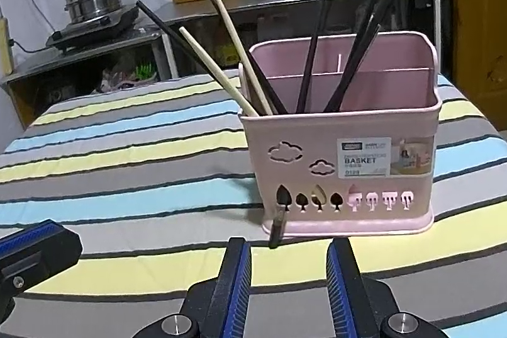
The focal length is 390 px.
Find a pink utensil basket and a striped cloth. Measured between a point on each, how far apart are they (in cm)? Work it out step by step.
Pink utensil basket: at (356, 169), depth ~ 28.2 cm
Striped cloth: at (146, 172), depth ~ 44.0 cm
Gap in the image plane ~ 21.7 cm
Depth gap = 44.0 - 28.2 = 15.8 cm
Straight-line distance = sqrt(gap in the image plane**2 + depth gap**2) = sqrt(21.7**2 + 15.8**2) = 26.8 cm
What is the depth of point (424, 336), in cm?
7.2
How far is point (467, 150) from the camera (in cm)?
38.0
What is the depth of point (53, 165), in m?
0.494
